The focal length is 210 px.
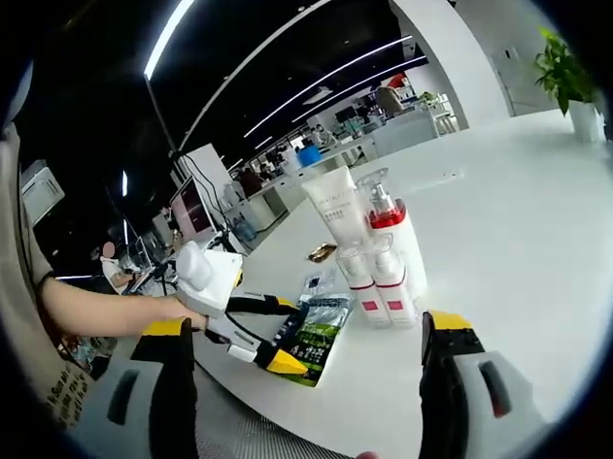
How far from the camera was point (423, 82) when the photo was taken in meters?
3.572

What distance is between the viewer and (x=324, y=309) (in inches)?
11.77

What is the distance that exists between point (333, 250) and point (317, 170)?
250.3 cm

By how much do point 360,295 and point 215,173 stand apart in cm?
479.5

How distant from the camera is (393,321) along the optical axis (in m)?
0.200

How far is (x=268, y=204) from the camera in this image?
3.924m

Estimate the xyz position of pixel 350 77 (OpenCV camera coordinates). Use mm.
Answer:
(1174, -4094, 4279)

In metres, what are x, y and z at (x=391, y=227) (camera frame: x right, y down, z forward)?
(0.084, -0.002, 0.190)

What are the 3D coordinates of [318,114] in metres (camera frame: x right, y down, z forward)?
(0.324, -3.192, 5.056)

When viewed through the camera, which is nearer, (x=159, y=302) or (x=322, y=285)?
(x=159, y=302)

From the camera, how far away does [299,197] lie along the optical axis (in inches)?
121.61

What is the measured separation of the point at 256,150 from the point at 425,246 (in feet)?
18.396

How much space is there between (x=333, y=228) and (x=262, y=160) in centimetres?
523.9

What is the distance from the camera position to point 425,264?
266 mm

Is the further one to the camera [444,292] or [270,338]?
[270,338]

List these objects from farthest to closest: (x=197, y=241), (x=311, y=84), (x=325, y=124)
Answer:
(x=325, y=124) → (x=311, y=84) → (x=197, y=241)

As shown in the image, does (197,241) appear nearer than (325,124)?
Yes

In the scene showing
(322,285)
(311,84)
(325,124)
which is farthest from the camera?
(325,124)

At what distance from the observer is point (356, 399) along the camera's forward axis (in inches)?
5.94

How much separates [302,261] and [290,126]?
5.710 meters

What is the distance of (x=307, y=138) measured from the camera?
16.990 feet

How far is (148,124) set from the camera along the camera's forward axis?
224.4 cm

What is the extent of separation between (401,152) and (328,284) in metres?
0.859
